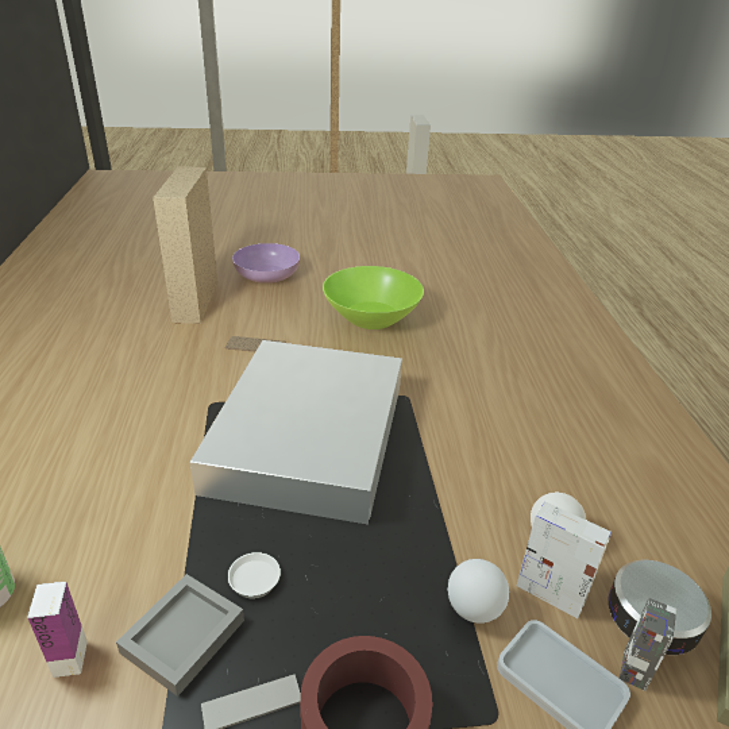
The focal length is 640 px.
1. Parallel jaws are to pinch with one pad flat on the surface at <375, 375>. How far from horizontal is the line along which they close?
90°
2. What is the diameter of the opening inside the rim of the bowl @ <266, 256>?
12 cm
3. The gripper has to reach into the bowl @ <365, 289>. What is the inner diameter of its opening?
16 cm
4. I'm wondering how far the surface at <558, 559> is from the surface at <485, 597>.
8 cm
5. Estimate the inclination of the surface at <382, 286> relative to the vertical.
40°
